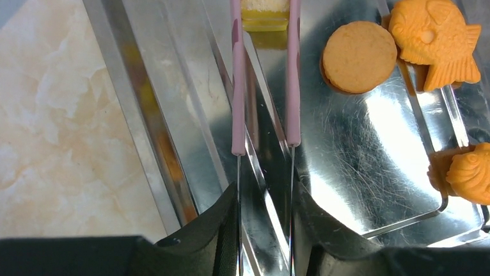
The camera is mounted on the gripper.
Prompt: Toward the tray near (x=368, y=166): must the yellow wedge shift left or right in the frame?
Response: right

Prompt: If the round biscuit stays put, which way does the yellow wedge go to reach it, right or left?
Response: right

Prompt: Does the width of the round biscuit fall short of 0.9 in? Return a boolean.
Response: False

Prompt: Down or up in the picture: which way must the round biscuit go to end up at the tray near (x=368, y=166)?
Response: down

